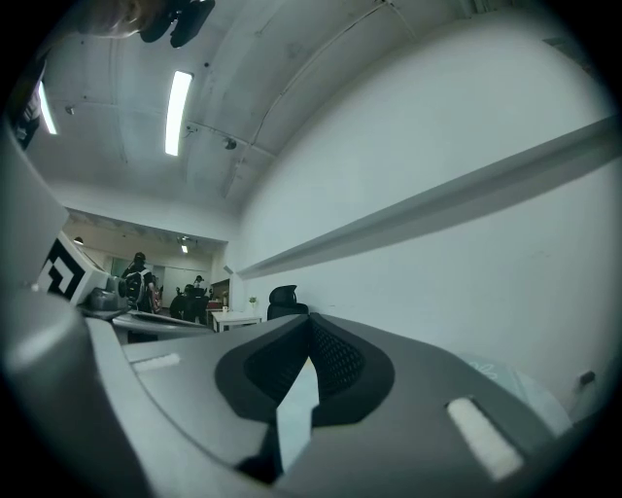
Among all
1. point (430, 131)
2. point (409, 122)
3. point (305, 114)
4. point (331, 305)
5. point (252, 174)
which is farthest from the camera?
point (252, 174)

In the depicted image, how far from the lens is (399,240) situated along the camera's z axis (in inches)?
29.81

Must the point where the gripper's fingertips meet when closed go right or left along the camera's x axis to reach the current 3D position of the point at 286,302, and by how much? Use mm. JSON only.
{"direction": "left", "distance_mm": 203}

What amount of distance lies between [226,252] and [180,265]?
442.3 centimetres

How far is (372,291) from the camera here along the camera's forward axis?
2.722 ft

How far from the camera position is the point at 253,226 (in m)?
2.21

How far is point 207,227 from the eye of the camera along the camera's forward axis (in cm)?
260.6

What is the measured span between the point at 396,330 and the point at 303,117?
225.5cm

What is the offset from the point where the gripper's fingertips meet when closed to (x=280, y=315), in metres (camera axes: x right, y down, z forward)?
(-0.256, 0.539, 1.044)

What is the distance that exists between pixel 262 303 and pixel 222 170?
8.024 ft

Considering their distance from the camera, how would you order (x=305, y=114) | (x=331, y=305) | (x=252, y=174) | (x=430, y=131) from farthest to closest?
(x=252, y=174) > (x=305, y=114) > (x=331, y=305) > (x=430, y=131)

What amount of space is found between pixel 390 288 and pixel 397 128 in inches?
37.11

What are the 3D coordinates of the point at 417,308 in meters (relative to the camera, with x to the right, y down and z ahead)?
(0.537, 0.325, 0.620)

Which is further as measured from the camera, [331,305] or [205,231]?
[205,231]

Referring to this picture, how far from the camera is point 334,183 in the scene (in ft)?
3.29

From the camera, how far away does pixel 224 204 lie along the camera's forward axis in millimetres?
2910

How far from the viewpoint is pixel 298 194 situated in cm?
134.2

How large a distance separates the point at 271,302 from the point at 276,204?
1.08 meters

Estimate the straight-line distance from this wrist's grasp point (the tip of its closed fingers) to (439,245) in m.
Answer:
0.81

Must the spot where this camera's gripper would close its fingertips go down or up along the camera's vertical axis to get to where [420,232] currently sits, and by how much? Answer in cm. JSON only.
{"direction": "up", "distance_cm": 11.7}

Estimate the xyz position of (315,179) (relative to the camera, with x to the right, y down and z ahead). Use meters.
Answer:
(0.030, -0.555, 1.181)

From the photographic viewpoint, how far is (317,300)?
3.815 feet

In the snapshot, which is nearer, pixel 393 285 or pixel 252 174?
pixel 393 285

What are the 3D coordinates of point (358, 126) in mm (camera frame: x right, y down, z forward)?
(345, -881, 896)

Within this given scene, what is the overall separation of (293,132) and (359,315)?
2.18 meters

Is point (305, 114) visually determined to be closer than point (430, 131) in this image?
No

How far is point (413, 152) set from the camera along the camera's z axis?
0.60 metres
